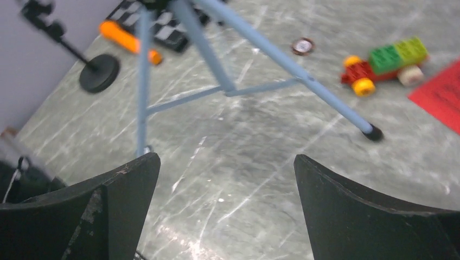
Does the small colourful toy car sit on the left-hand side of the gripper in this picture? No.
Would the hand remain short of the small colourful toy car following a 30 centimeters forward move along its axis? No.
